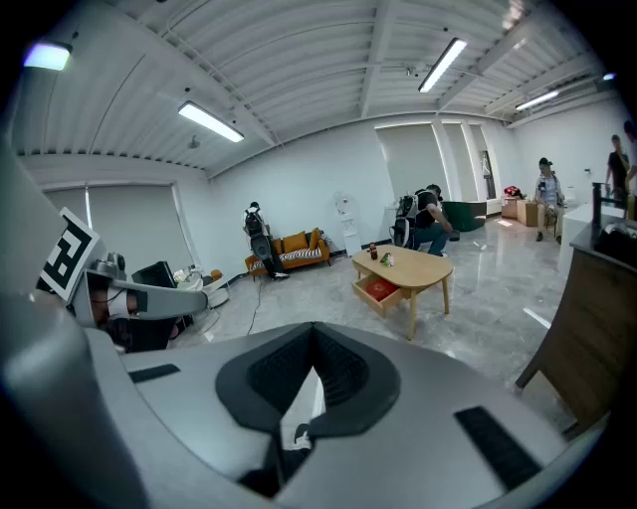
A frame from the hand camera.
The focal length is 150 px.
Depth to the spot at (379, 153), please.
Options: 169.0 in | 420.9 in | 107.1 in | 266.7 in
107.1 in
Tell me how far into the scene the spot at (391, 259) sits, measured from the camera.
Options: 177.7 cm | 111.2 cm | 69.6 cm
111.2 cm
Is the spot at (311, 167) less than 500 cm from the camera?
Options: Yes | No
Yes
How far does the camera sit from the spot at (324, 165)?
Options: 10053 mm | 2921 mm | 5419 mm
2921 mm
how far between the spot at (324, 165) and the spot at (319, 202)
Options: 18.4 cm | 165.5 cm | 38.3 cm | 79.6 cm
79.6 cm
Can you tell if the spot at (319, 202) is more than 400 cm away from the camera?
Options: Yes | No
No
